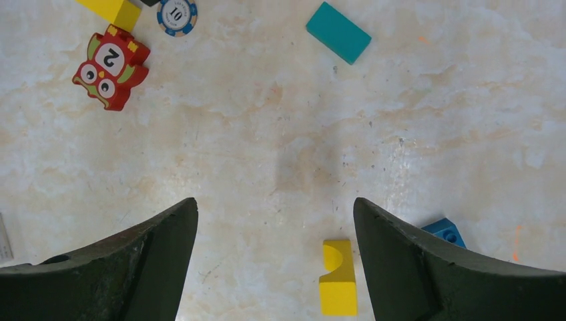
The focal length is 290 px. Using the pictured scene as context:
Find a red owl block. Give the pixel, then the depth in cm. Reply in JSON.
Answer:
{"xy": [110, 67], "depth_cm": 26.7}

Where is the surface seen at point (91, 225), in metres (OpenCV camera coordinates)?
(-0.208, 0.069, 0.311)

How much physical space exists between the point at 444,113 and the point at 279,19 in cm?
16.4

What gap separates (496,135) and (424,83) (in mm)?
72

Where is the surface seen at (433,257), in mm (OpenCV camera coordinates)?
(40, 25, 76)

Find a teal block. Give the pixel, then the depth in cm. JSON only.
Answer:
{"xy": [338, 31], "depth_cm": 23.5}

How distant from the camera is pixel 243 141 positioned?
0.892 ft

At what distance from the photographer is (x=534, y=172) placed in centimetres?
23.3

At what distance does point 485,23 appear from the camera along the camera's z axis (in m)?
0.228

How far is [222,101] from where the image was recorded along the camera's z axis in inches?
10.67

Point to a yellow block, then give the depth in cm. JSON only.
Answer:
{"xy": [338, 277], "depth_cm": 20.0}

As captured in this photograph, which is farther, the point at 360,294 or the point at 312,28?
the point at 360,294

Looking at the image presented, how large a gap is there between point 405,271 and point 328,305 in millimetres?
126

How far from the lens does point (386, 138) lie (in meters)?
0.250

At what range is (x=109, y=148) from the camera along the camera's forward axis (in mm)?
297

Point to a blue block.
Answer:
[444, 231]

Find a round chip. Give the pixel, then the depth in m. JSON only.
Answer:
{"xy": [177, 13], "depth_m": 0.266}

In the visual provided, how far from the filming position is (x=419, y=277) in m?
0.080

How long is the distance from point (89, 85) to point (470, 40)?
34.0 cm

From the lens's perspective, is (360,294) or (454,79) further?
(360,294)

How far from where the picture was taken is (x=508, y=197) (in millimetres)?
239

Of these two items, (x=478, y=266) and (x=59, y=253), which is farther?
(x=59, y=253)
